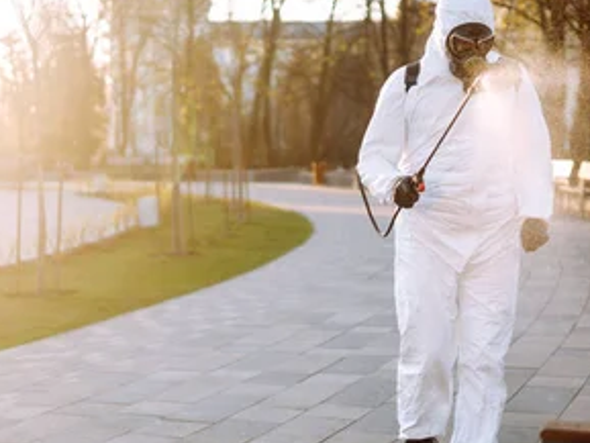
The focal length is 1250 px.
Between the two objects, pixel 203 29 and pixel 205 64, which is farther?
pixel 203 29

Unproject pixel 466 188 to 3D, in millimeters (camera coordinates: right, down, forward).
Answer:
(661, -126, 4799)

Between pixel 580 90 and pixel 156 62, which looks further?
pixel 156 62

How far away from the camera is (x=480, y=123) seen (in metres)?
4.84

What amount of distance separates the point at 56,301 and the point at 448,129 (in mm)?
8302

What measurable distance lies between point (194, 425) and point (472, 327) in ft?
6.79

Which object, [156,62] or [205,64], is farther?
[156,62]

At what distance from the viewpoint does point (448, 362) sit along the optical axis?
492 cm

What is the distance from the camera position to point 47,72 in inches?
1964

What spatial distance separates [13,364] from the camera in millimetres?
8513

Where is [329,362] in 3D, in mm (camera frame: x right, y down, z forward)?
(228, 922, 8199)

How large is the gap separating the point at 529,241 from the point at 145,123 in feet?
222

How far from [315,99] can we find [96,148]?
41.3ft

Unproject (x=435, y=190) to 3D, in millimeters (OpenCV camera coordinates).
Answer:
(545, -119, 4827)

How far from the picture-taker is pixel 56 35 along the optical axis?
5583 cm

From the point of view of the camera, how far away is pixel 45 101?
181 ft

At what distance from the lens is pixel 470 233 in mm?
4807

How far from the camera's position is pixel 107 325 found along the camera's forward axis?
10405mm

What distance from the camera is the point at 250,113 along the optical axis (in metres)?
63.4

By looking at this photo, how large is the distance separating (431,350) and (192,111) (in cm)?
1859

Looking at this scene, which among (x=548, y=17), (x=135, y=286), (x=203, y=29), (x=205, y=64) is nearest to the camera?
(x=135, y=286)

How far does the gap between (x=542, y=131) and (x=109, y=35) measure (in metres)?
57.1

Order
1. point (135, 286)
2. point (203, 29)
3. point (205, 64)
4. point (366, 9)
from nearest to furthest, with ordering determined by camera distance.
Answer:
point (135, 286), point (205, 64), point (366, 9), point (203, 29)
